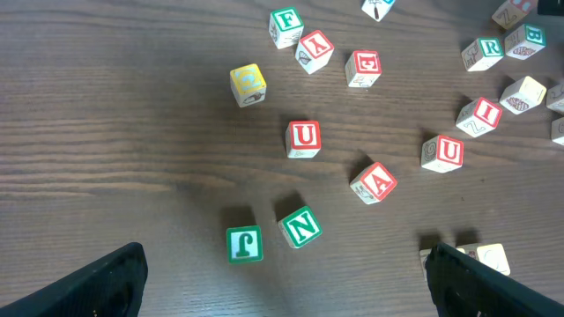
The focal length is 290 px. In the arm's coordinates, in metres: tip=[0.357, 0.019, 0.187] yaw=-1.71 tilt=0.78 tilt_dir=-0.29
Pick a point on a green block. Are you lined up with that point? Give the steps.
Green block: pixel (243, 236)
Going straight down, the gripper lands at: (254, 255)
Error right in the image: about -0.010 m
Error up in the image: about 0.016 m
Image right, in the arm's axes = (cos(yaw), sin(yaw)) = (cos(-1.71), sin(-1.71)) = (-0.139, -0.990)
Image up, in the arm's axes = (-sin(yaw), cos(yaw)) = (0.990, -0.139)
Move = error right * image right + error up * image up = -0.010 * (-0.139, -0.990) + 0.016 * (0.990, -0.139) = (0.017, 0.008) m
Goal = tip + move = (0.357, 0.019) + (0.017, 0.008) = (0.374, 0.027) m
Distance to move = sqrt(0.017^2 + 0.008^2) = 0.019 m
Lined up (within 0.02 m)? 0.019 < 0.02, so yes
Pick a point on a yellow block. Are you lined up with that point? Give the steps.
Yellow block: pixel (248, 78)
Going straight down, the gripper lands at: (254, 255)
Error right in the image: about -0.014 m
Error up in the image: about 0.173 m
Image right, in the arm's axes = (cos(yaw), sin(yaw)) = (cos(-1.71), sin(-1.71)) = (-0.139, -0.990)
Image up, in the arm's axes = (-sin(yaw), cos(yaw)) = (0.990, -0.139)
Move = error right * image right + error up * image up = -0.014 * (-0.139, -0.990) + 0.173 * (0.990, -0.139) = (0.173, -0.010) m
Goal = tip + move = (0.357, 0.019) + (0.173, -0.010) = (0.530, 0.009) m
Distance to move = sqrt(0.173^2 + (-0.010)^2) = 0.173 m
Lined up (within 0.02 m)? 0.173 >= 0.02, so no
